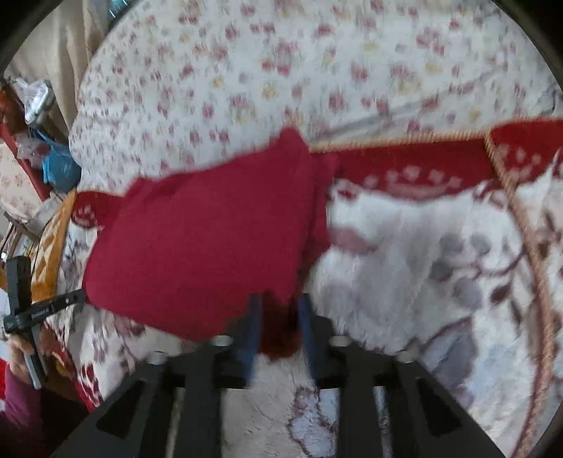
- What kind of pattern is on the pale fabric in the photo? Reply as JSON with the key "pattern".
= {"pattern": "floral"}
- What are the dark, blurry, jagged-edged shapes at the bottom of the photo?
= Gripper fingers
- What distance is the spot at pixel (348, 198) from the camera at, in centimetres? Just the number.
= 21.4
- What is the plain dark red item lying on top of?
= Floral-patterned fabric
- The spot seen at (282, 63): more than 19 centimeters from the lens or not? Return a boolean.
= true
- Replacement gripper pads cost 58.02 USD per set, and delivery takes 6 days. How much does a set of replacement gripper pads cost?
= A set of replacement gripper pads costs 58.02 USD.
